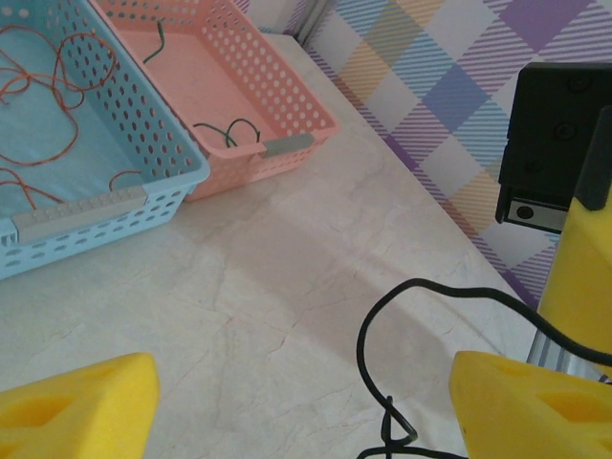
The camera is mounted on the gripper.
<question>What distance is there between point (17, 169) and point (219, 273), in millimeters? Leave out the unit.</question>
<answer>187</answer>
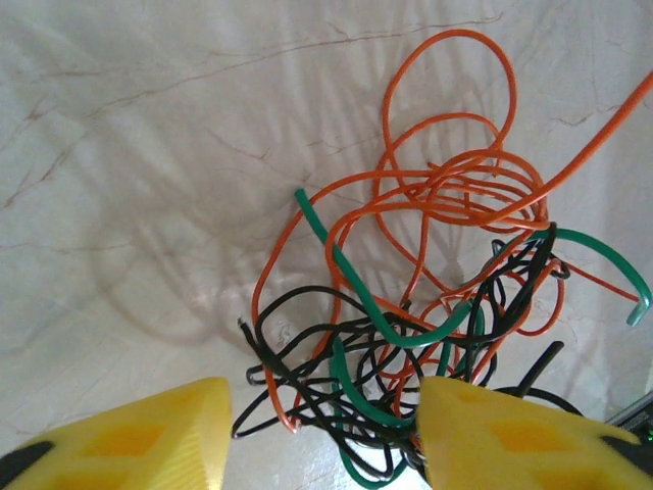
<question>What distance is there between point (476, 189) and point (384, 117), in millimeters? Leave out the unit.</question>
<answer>45</answer>
